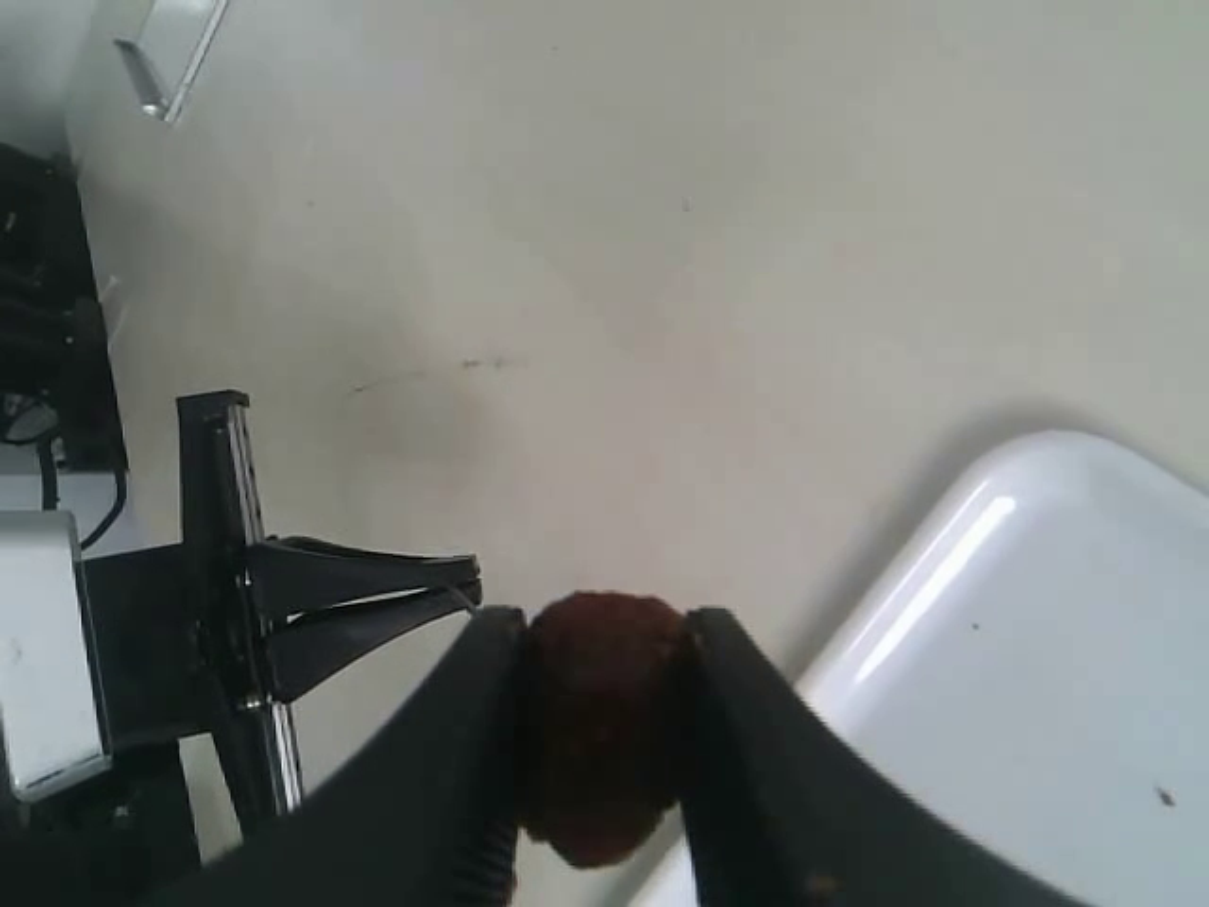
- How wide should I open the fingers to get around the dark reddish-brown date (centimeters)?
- 1.9 centimetres.
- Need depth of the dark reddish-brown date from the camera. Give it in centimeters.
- 10.1 centimetres.
